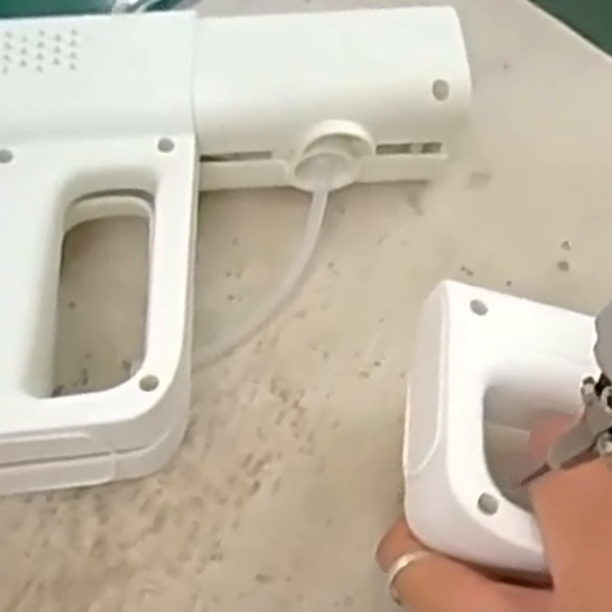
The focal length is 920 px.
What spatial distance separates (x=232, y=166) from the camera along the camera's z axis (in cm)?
37.7

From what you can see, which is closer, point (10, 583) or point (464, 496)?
point (464, 496)

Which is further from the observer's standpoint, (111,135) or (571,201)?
(571,201)

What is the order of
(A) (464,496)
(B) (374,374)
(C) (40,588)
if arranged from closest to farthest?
(A) (464,496) → (C) (40,588) → (B) (374,374)

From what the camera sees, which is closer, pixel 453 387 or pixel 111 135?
pixel 453 387

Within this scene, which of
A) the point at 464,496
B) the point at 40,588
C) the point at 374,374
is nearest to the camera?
the point at 464,496

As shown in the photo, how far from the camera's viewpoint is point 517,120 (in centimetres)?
42.2

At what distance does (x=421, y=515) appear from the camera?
0.974 feet

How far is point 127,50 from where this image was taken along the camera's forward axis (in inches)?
14.13

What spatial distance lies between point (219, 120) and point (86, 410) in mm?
125

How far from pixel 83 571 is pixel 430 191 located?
0.693ft

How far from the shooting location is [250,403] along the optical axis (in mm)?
363

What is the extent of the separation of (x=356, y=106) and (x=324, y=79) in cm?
1.6

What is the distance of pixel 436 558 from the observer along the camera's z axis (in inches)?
11.43

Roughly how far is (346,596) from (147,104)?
0.195 meters

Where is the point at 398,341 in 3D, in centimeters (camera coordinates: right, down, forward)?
(3.9, 1.5, 37.5)

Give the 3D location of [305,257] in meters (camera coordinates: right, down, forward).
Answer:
(0.000, -0.020, 0.393)

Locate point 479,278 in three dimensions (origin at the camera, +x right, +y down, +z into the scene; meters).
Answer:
(0.074, -0.011, 0.389)

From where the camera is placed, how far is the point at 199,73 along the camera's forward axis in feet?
1.178

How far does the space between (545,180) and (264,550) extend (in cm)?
20.4

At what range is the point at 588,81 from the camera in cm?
43.9

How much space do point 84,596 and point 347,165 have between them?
19.3 cm

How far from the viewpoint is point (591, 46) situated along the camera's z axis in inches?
17.79
